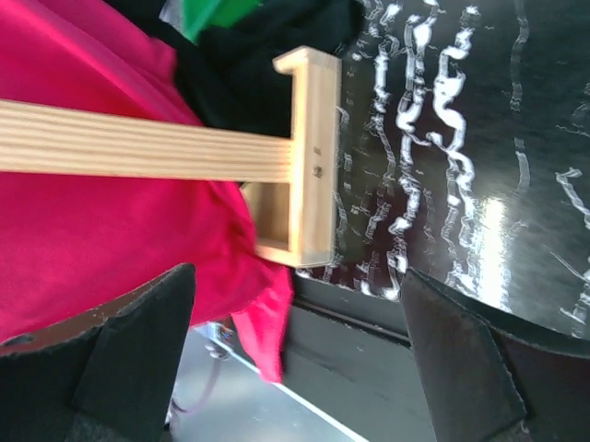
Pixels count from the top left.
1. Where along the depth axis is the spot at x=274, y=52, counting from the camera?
41.5 cm.
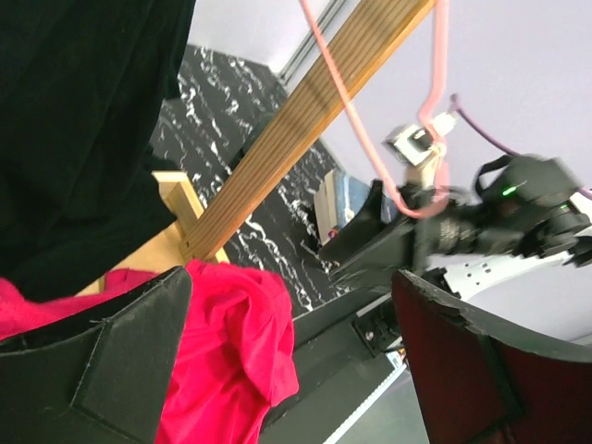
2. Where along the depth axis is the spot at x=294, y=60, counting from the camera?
111.8 cm.
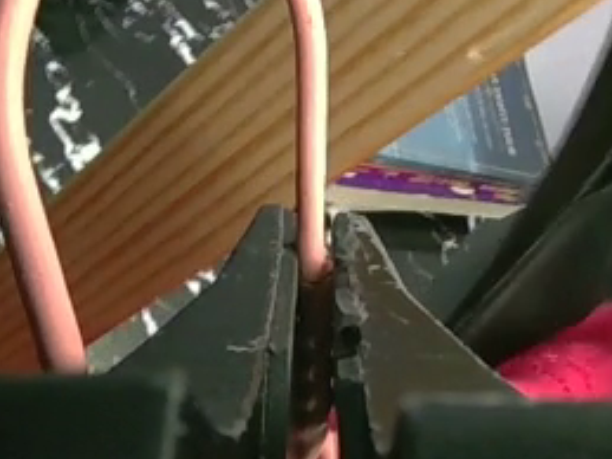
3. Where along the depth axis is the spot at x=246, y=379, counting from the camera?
8.0 cm.
